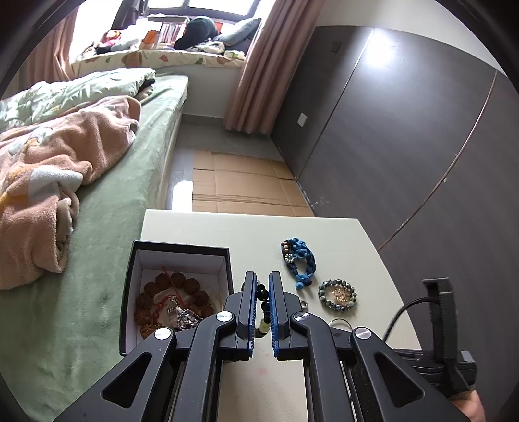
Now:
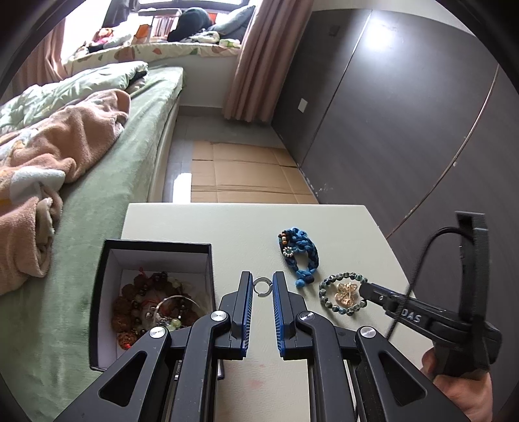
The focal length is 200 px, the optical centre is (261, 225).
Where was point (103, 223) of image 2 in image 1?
[121, 226]
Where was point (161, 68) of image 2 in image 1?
[167, 76]
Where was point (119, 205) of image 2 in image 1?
[136, 211]
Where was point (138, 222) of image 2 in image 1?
[156, 227]
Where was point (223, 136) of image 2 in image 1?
[223, 147]
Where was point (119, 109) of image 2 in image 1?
[130, 116]
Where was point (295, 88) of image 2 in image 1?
[296, 102]
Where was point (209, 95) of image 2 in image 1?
[212, 105]
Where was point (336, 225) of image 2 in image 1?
[331, 236]
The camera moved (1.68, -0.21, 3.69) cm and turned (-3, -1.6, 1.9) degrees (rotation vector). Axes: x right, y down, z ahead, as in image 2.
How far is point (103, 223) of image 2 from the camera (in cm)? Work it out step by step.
Same point in image 1: (121, 226)
Lens distortion: too large to triangulate
Depth ≈ 20.9 cm
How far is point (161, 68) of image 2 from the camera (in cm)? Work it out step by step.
Same point in image 1: (167, 76)
Lens distortion: too large to triangulate
Depth ≈ 88.4 cm
